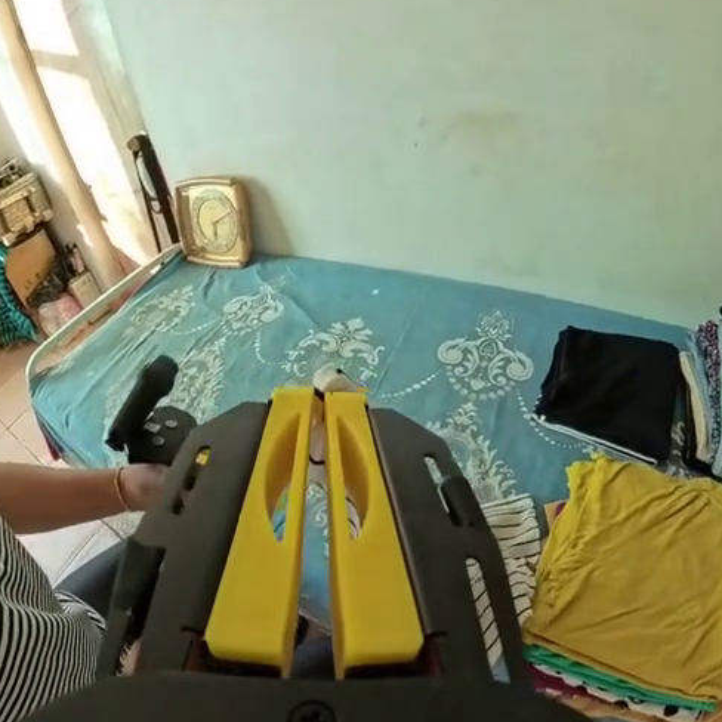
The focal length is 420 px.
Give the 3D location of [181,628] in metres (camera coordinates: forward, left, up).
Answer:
(0.053, 0.028, -0.042)

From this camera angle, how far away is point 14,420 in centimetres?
223.5

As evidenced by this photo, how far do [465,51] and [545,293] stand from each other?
76.6 cm

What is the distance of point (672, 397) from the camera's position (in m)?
0.884

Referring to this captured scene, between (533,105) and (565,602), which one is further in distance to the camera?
(533,105)

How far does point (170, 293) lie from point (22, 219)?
5.667ft

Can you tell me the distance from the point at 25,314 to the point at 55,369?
190.2 cm

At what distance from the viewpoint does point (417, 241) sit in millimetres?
1410

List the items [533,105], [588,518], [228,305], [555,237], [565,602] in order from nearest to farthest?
[565,602]
[588,518]
[533,105]
[555,237]
[228,305]

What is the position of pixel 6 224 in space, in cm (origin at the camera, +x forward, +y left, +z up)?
(209.2, 233.3, 100.4)

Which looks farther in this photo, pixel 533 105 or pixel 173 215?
pixel 173 215

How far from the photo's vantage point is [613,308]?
1.204 meters

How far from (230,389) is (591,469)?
0.931 meters

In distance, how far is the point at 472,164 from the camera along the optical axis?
1.162 m

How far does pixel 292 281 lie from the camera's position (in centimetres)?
155.0

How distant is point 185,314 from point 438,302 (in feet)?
3.073

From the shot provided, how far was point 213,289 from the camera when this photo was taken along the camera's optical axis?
1.621 m

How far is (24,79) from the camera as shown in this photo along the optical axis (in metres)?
1.741

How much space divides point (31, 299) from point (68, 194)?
881mm

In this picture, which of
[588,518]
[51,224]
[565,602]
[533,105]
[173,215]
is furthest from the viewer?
[51,224]

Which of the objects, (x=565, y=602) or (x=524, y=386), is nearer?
(x=565, y=602)

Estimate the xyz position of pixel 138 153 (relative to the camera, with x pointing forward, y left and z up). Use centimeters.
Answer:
(171.7, 104.4, 104.0)

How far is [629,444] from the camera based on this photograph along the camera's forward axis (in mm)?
802
